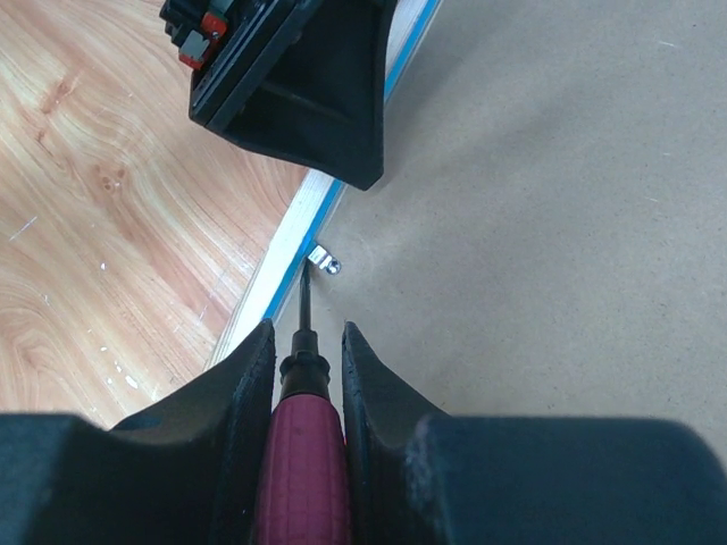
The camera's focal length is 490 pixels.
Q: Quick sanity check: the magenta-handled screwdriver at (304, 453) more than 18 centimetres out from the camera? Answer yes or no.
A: No.
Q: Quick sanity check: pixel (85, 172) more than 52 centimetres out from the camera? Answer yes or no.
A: No.
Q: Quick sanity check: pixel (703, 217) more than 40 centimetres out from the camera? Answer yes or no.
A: No.
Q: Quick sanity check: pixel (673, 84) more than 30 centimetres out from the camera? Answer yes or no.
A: No.
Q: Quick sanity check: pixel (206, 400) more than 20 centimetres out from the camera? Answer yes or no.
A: No.
